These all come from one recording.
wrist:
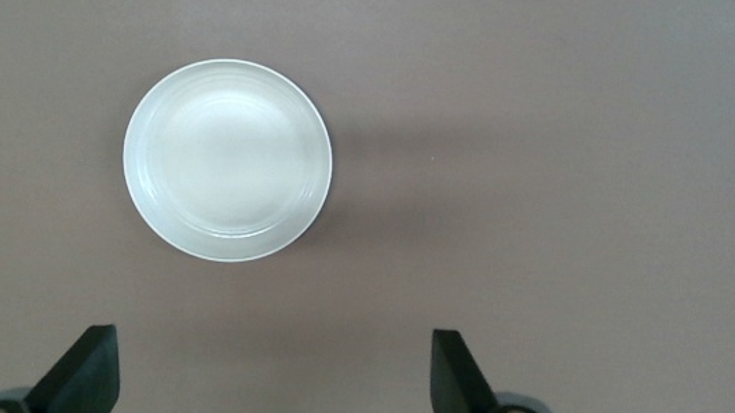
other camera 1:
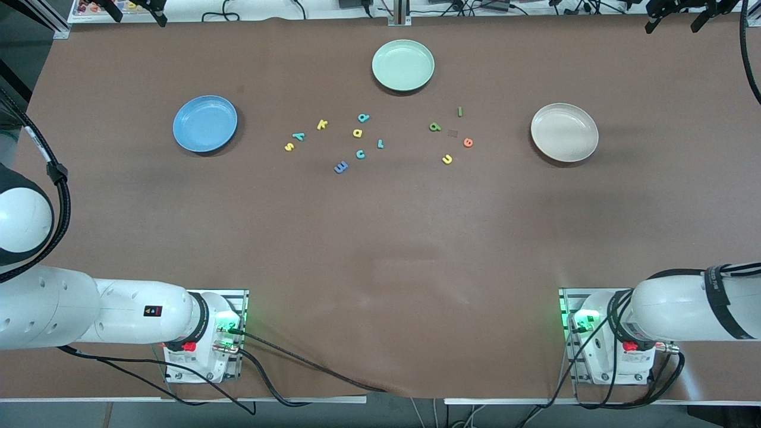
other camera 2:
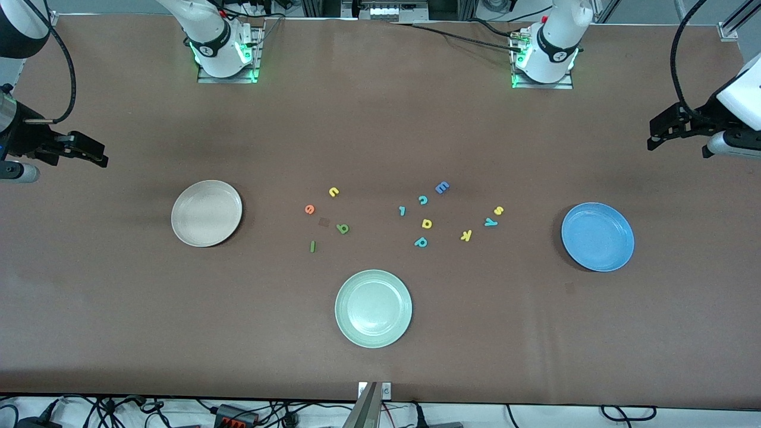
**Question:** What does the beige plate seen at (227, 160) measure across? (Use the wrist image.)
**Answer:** 201 millimetres

